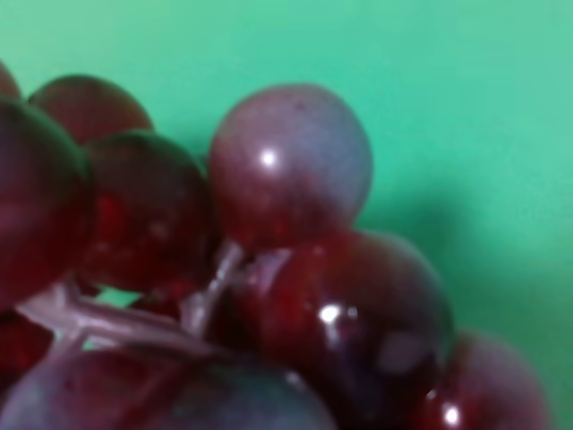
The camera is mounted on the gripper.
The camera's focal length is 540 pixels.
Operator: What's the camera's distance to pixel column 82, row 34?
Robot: roughly 0.137 m
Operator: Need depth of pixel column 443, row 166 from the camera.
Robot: roughly 0.143 m
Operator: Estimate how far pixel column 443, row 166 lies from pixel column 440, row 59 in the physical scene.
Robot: roughly 0.027 m
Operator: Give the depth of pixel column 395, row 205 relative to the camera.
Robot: roughly 0.146 m
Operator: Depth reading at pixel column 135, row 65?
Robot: roughly 0.139 m
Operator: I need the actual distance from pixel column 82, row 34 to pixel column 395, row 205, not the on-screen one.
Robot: roughly 0.092 m
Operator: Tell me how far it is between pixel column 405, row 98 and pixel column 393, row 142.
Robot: roughly 0.011 m
